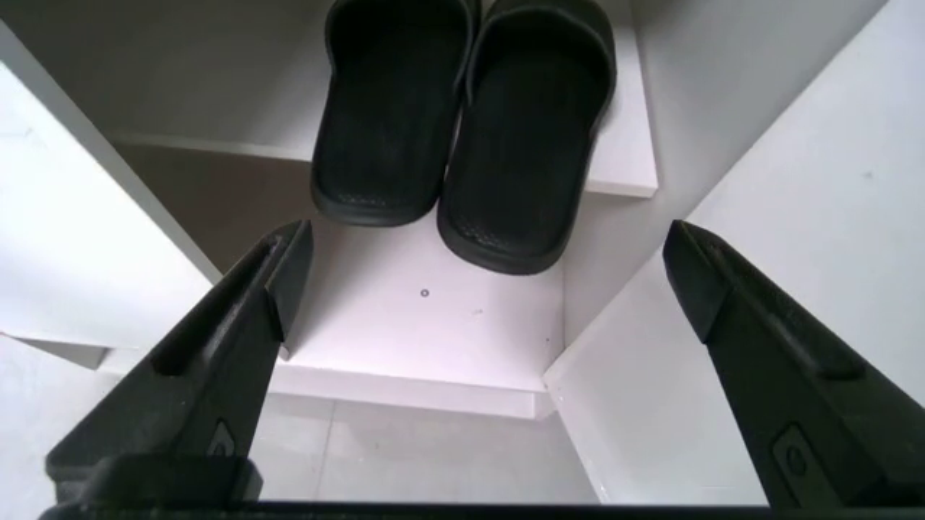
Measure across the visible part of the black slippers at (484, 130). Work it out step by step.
Physical size ≈ 14.4 cm
Endpoints: (325, 115), (592, 141)
Size in the image = √((592 − 325)² + (141 − 115)²) = 268 px
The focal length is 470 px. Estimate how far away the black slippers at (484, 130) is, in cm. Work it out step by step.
Distance from the camera = focal length × physical size / size in the image = 470 × 14.4 / 268 = 25.3 cm
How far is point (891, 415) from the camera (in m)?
0.070
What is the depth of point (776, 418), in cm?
8.4
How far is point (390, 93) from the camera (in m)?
0.252
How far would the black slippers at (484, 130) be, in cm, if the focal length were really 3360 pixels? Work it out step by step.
Distance from the camera = focal length × physical size / size in the image = 3360 × 14.4 / 268 = 180.5 cm
